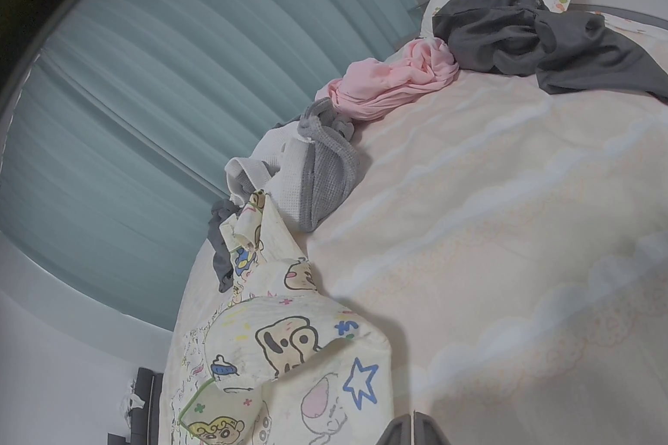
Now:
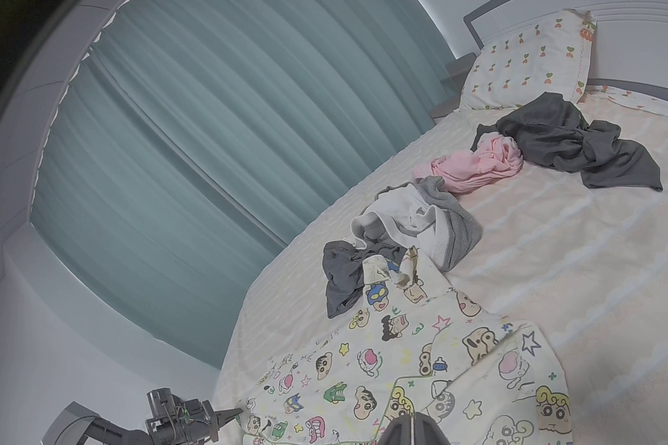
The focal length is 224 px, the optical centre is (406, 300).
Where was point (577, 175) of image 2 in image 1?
[532, 77]
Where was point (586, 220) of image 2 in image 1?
[530, 136]
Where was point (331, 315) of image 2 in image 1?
[221, 289]
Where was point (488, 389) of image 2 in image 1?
[295, 437]
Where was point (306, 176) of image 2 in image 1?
[248, 123]
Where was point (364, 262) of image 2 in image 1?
[225, 223]
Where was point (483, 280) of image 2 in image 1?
[335, 247]
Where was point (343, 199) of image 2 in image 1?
hidden
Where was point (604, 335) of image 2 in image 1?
[503, 407]
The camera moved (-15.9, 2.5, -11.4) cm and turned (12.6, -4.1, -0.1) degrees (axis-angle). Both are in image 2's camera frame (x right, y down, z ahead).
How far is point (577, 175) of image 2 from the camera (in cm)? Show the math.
Match in image 1: (532, 77)
Lens distortion: too large to triangulate
Estimated depth ≈ 30.5 cm
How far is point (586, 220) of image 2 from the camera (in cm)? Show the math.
Match in image 1: (530, 136)
Lens distortion: too large to triangulate
Estimated depth ≈ 25.9 cm
